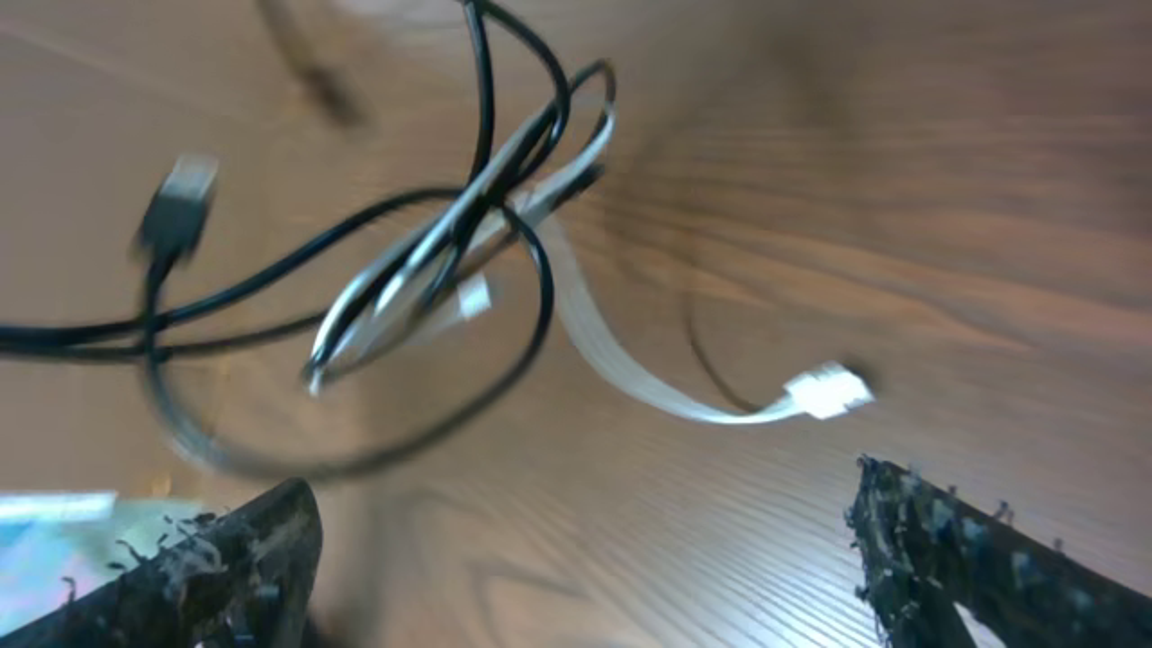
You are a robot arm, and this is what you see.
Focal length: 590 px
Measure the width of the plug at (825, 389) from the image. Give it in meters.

Around 0.029 m across.

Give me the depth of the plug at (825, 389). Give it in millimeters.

It's about 257 mm away.

